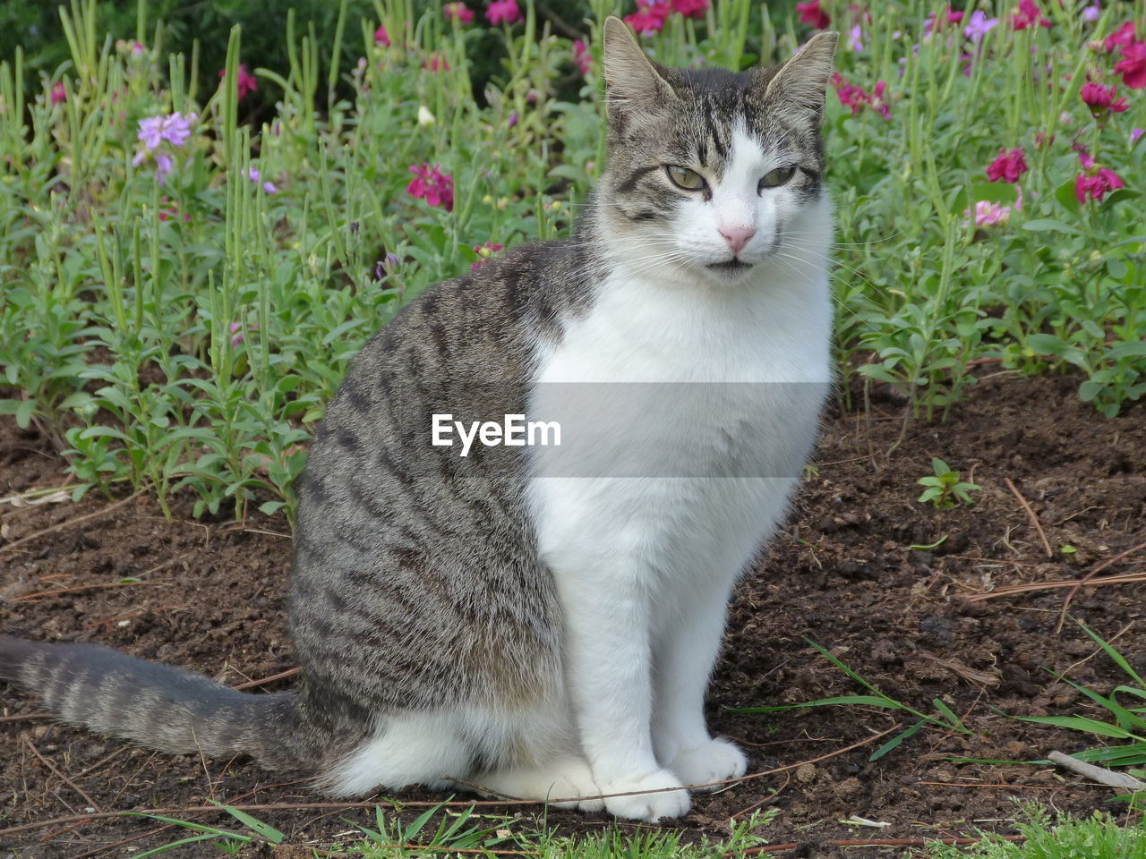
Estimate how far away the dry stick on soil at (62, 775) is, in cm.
282.8
